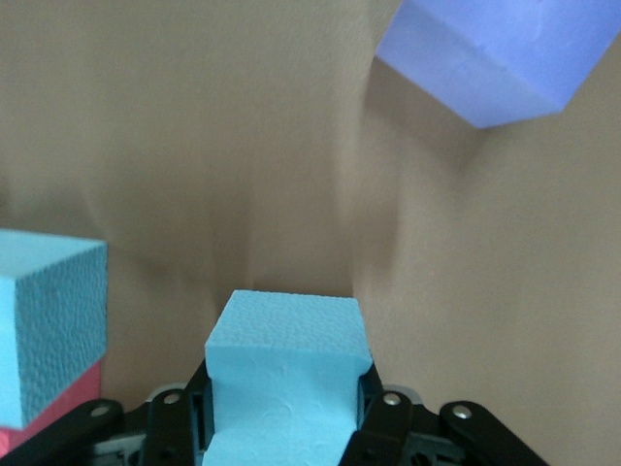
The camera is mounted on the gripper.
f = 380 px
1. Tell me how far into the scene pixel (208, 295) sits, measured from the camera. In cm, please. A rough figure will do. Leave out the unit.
19
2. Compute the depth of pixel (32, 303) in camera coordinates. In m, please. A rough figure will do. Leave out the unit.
0.14
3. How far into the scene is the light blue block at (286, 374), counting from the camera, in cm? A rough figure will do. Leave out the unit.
13
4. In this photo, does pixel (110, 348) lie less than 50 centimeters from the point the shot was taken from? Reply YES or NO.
YES
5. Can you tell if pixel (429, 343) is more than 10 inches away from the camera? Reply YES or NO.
NO
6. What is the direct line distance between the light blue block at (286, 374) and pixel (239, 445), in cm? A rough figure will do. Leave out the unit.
3
